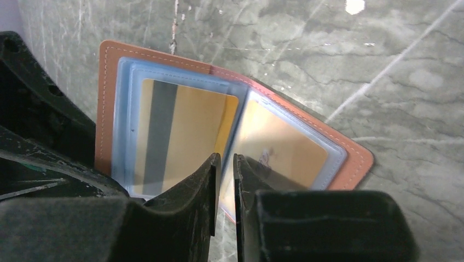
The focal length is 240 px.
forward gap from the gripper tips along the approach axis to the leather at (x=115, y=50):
28 millimetres.
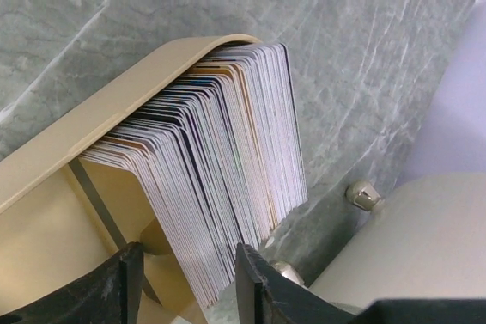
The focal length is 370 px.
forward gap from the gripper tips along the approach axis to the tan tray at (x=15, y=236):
9 millimetres.
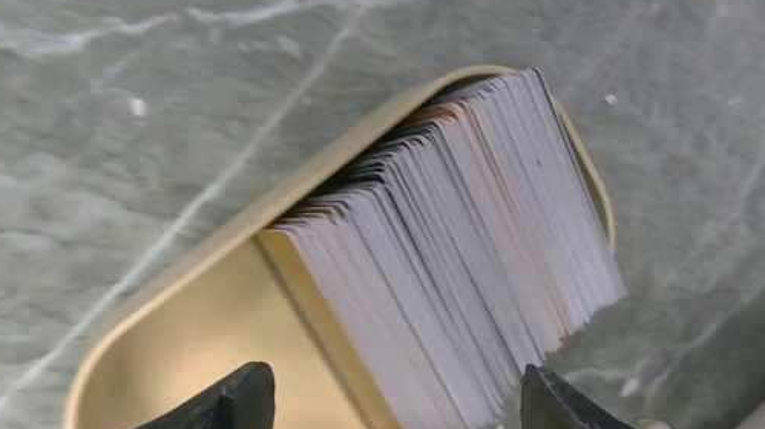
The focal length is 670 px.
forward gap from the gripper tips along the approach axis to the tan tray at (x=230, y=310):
59 millimetres.
